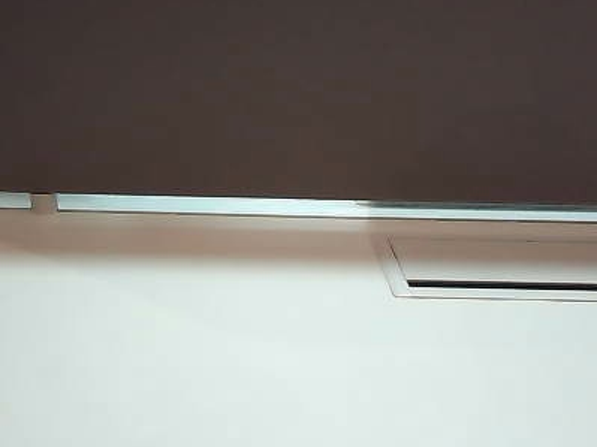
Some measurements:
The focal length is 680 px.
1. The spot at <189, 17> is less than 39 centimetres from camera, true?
nope
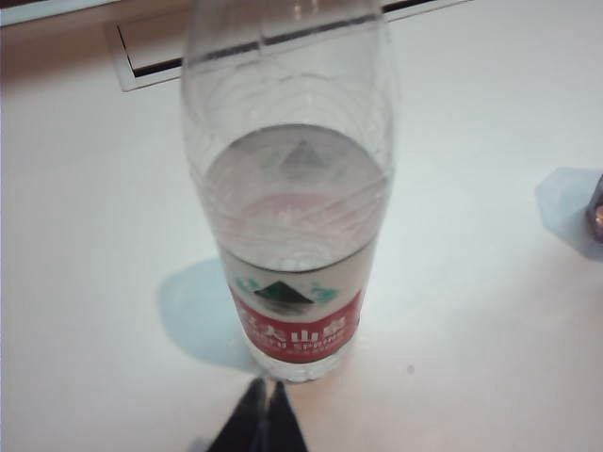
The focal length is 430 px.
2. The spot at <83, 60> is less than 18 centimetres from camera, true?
nope
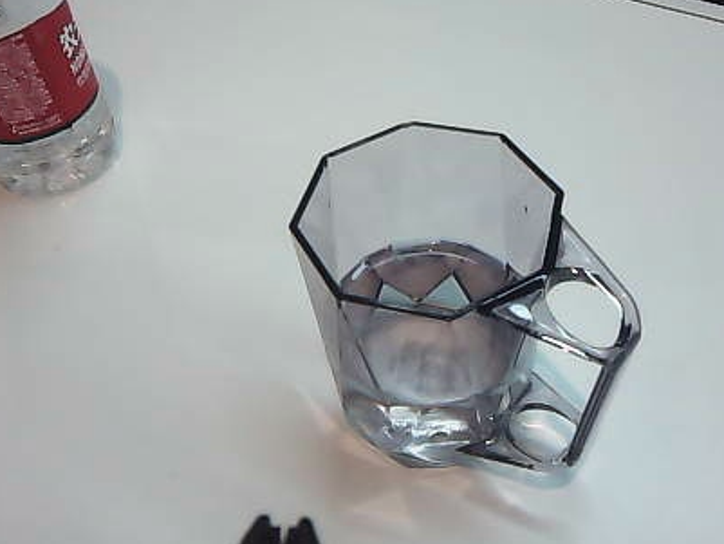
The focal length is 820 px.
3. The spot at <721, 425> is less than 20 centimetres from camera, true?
nope
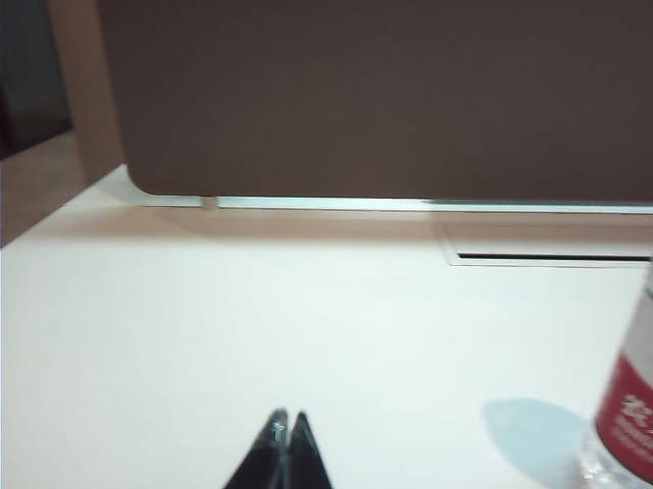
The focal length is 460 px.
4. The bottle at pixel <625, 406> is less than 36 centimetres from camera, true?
yep
